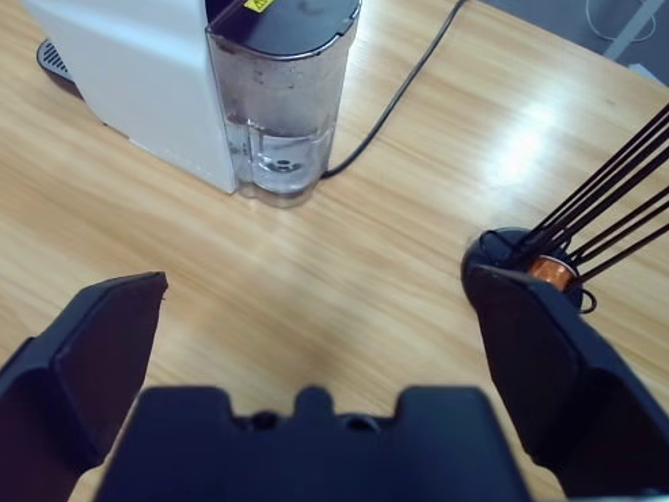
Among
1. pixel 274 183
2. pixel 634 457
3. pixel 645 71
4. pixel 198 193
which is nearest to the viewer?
pixel 634 457

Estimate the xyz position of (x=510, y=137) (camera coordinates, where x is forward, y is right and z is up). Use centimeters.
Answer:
(47.0, 19.3, 12.3)

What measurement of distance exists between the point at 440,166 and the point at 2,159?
0.444m

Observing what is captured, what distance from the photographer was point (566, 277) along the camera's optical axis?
1.027 ft

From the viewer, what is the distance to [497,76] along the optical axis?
0.510m

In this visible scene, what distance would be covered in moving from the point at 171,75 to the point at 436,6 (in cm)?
40.4

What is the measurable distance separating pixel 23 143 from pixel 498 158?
0.492 meters

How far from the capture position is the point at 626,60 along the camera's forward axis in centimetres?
173.8

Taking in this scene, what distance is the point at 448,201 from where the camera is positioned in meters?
0.424

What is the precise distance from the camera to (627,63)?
1.737m

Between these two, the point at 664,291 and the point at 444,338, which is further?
the point at 664,291

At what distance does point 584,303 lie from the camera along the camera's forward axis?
0.384 metres

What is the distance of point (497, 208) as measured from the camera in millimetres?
426

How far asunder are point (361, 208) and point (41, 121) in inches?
13.52

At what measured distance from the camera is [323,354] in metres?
0.338

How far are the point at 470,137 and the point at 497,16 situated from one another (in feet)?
0.679

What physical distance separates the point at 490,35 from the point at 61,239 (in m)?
0.541

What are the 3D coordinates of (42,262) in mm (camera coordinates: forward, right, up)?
(348, -261, -10)

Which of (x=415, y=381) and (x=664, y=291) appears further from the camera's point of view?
(x=664, y=291)

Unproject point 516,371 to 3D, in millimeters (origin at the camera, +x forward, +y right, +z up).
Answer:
(93, 42, -28)

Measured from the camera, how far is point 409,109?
47.4 centimetres

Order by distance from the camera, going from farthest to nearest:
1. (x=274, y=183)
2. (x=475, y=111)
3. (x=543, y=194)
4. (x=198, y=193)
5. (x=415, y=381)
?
(x=475, y=111) → (x=543, y=194) → (x=198, y=193) → (x=274, y=183) → (x=415, y=381)

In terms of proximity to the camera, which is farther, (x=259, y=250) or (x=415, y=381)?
(x=259, y=250)
